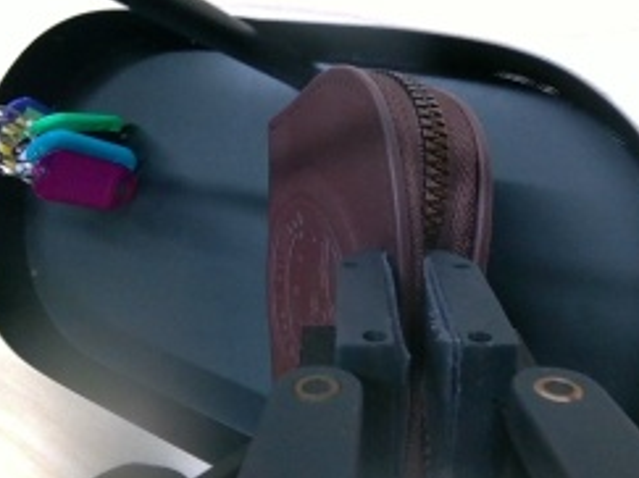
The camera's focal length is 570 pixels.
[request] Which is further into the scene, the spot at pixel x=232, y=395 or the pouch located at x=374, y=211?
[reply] The spot at pixel x=232, y=395
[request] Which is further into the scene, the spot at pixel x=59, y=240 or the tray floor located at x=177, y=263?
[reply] The spot at pixel x=59, y=240
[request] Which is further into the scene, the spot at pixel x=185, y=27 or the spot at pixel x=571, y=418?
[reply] The spot at pixel x=185, y=27
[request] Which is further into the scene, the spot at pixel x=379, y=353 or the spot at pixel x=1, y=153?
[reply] The spot at pixel x=1, y=153
